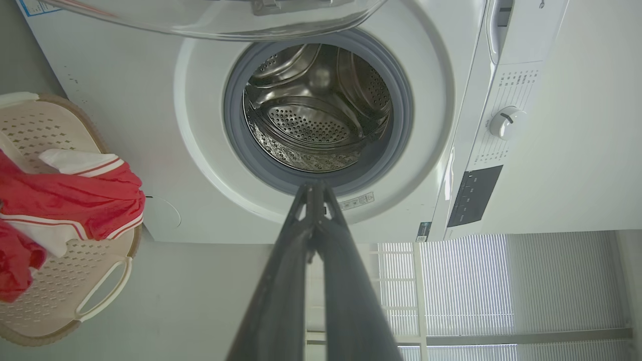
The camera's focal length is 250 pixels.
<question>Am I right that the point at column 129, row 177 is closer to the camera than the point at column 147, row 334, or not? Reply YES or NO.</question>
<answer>YES</answer>
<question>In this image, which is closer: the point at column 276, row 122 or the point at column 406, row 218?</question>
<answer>point at column 406, row 218</answer>
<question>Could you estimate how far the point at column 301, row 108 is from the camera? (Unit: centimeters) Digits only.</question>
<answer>83.4</answer>
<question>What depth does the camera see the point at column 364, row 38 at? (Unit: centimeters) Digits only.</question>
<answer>37.6</answer>
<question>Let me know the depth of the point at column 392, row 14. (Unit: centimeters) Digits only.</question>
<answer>35.7</answer>
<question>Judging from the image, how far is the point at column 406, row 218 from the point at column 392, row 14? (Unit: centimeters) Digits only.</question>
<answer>39.8</answer>
